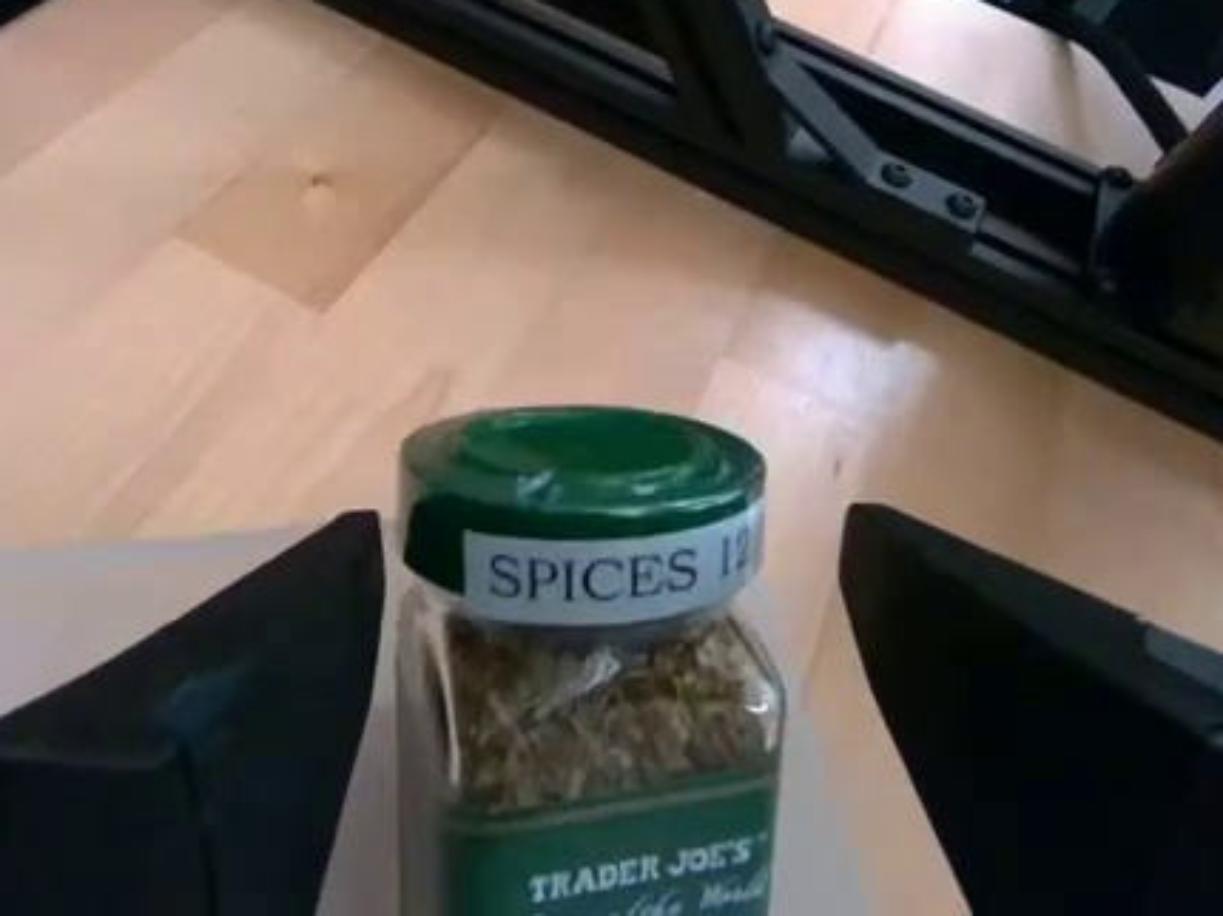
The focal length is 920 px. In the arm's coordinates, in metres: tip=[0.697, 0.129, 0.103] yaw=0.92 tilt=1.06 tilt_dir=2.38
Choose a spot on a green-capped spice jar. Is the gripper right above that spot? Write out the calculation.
Green-capped spice jar: pixel (587, 638)
Spot straight below the gripper: (599, 561)
Gap right in the picture ≈ 0.000 m
Gap up in the picture ≈ -0.006 m
Picture right, in the arm's axes = (cos(yaw), sin(yaw)) = (cos(0.92), sin(0.92)) = (0.606, 0.796)
Picture up, in the arm's axes = (-sin(yaw), cos(yaw)) = (-0.796, 0.606)
Move = gap right * picture right + gap up * picture up = 0.000 * (0.606, 0.796) + (-0.006) * (-0.796, 0.606) = (0.005, -0.004) m
Goal = tip + move = (0.697, 0.129) + (0.005, -0.004) = (0.702, 0.125) m
Length of the move = sqrt(0.005^2 + (-0.004)^2) = 0.006 m
Lined up (within 0.02 m)? 0.006 < 0.02, so yes
